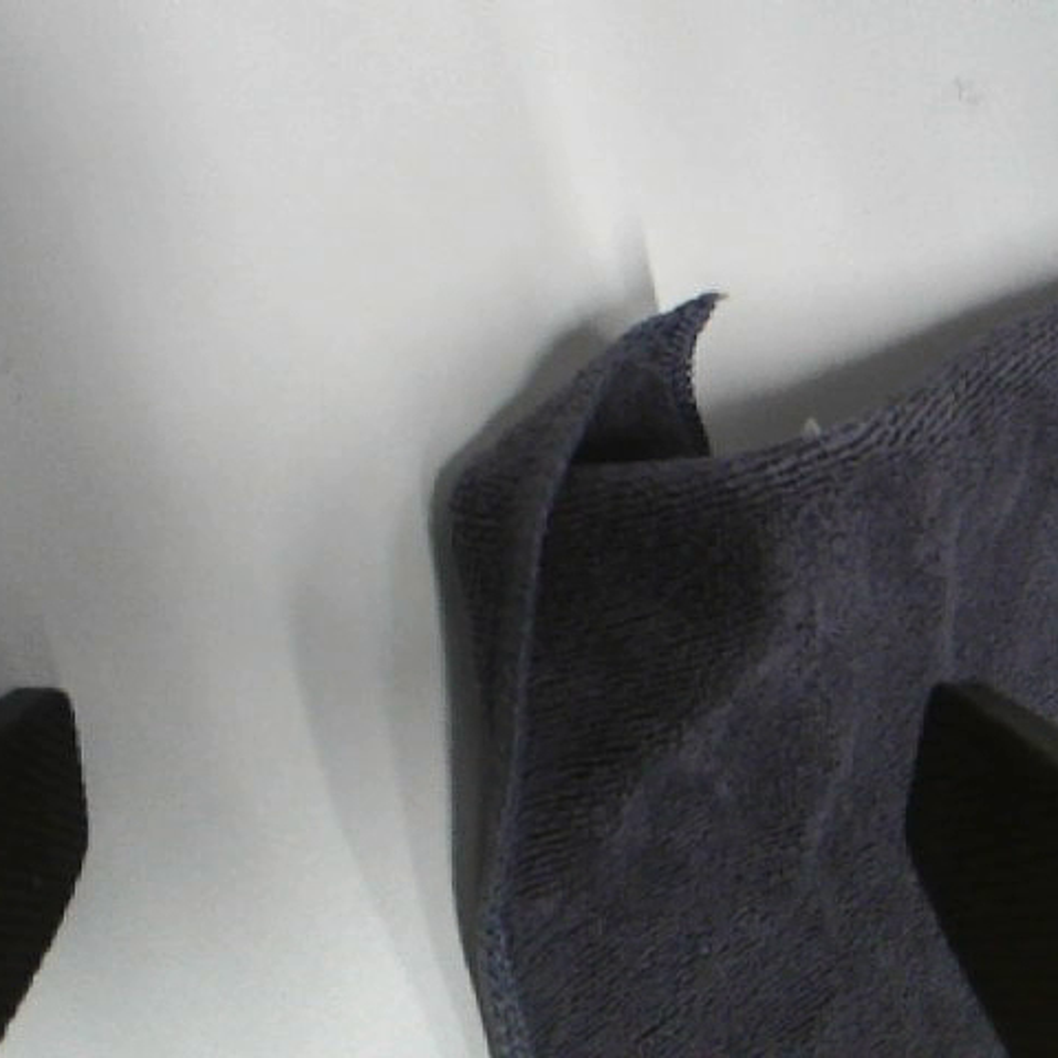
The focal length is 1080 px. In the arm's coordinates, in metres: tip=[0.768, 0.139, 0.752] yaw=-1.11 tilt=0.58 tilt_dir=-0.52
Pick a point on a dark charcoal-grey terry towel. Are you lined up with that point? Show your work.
Dark charcoal-grey terry towel: pixel (713, 638)
Where the gripper would land: (383, 703)
Error right in the image ≈ 0.046 m
Error up in the image ≈ 0.008 m
Image right, in the arm's axes = (cos(yaw), sin(yaw)) = (cos(-1.11), sin(-1.11)) = (0.445, -0.896)
Image up, in the arm's axes = (-sin(yaw), cos(yaw)) = (0.896, 0.445)
Move = error right × image right + error up × image up = 0.046 × (0.445, -0.896) + 0.008 × (0.896, 0.445) = (0.028, -0.038) m
New position = tip + move = (0.768, 0.139) + (0.028, -0.038) = (0.796, 0.101) m
Distance to move = √(0.028² + (-0.038)²) = 0.047 m
Lined up (within 0.02 m)? 0.047 ≥ 0.02, so no
